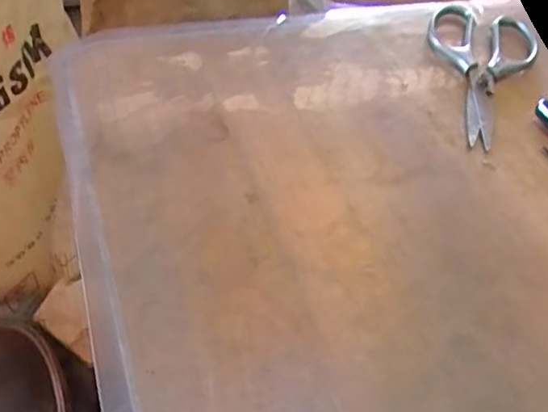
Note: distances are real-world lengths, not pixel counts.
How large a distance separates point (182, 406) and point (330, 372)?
73 mm

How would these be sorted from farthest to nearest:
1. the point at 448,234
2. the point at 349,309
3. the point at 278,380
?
the point at 448,234
the point at 349,309
the point at 278,380

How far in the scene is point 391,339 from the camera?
30.4cm

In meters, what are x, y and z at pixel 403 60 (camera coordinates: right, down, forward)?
(0.113, -0.128, 0.507)

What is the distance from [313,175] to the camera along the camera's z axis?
1.270ft

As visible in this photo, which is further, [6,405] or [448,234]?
[6,405]

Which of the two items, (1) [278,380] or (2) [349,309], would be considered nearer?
(1) [278,380]

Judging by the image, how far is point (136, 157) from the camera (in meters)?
0.376

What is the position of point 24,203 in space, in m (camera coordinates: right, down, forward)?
(-0.344, -0.003, 0.812)

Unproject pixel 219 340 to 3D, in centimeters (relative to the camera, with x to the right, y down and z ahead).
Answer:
(-2.8, 6.8, 29.6)

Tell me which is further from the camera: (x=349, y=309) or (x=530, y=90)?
(x=530, y=90)

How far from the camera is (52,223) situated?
2.924 ft

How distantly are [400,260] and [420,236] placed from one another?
0.025m

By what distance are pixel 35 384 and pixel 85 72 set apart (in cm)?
58.5

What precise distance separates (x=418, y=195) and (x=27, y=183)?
60.8 cm

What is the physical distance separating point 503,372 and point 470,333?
2.5cm

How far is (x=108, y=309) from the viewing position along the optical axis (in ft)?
0.996

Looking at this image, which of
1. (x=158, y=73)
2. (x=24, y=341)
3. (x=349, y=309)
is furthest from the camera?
(x=24, y=341)

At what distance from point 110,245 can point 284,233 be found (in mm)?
101

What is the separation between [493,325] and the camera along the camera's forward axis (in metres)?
0.317

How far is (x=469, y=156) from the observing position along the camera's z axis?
16.42 inches

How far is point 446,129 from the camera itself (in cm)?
43.6

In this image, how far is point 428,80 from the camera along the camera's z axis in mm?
488
